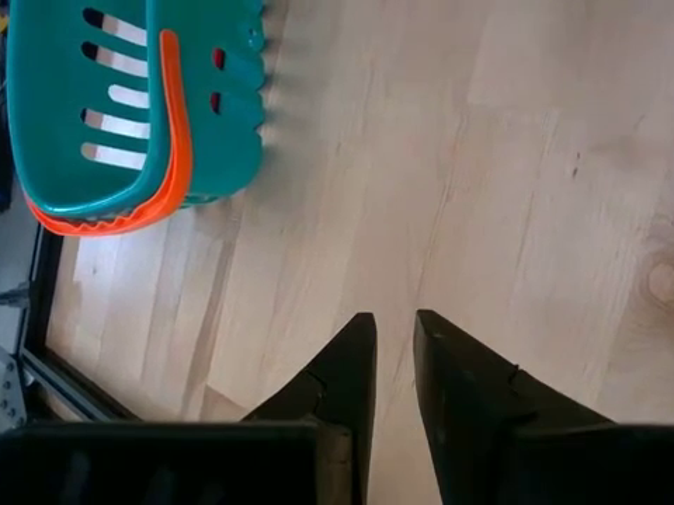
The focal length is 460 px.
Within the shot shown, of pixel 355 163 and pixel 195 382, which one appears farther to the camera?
pixel 195 382

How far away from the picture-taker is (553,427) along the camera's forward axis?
0.183ft

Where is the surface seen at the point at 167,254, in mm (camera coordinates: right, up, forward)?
(-136, -2, 368)

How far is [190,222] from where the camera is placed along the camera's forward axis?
354mm

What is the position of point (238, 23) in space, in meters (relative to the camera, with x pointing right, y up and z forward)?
(-0.061, 0.141, 0.279)

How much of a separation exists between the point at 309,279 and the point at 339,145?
0.086 m

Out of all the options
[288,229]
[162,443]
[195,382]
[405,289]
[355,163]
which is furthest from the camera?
[195,382]

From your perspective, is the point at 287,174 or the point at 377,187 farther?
the point at 287,174

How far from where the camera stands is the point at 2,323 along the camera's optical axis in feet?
8.218

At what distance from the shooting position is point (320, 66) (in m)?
0.291

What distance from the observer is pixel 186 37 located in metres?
0.235

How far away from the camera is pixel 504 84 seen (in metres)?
0.226

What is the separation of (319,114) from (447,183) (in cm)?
10.0

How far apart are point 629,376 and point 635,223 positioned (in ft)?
0.215

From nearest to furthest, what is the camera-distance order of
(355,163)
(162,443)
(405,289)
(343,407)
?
(162,443) → (343,407) → (405,289) → (355,163)

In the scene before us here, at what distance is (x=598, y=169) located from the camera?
0.201m

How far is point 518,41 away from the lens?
0.224m

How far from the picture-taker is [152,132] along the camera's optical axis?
0.222m

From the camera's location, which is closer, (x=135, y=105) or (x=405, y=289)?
(x=405, y=289)

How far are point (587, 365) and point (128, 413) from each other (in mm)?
352

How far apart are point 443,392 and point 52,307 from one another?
0.496 metres

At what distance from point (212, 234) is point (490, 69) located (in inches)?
8.57

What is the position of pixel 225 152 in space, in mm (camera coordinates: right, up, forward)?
(-67, 60, 274)
